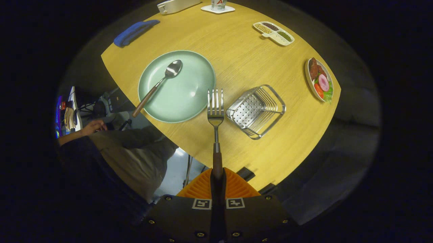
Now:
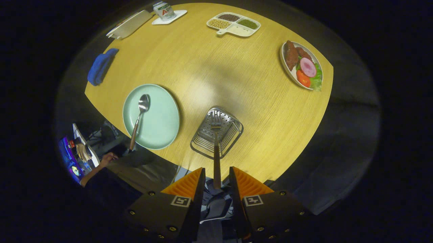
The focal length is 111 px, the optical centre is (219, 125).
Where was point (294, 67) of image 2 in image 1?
[313, 80]
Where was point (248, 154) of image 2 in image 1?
[263, 149]
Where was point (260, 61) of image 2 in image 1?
[290, 68]
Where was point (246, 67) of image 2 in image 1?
[279, 68]
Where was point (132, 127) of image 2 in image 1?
[146, 92]
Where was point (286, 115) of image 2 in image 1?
[301, 118]
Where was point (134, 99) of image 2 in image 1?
[161, 63]
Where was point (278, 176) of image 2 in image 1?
[281, 180]
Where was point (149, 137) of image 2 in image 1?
[162, 107]
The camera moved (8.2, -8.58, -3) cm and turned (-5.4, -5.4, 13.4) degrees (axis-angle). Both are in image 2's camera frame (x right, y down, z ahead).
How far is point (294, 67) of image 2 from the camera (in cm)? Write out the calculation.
Match in image 1: (313, 80)
Lens distortion: too large to triangulate
Depth by eye ≈ 23.7 cm
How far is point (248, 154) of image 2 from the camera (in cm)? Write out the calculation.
Match in image 1: (263, 149)
Lens distortion: too large to triangulate
Depth by eye ≈ 32.7 cm
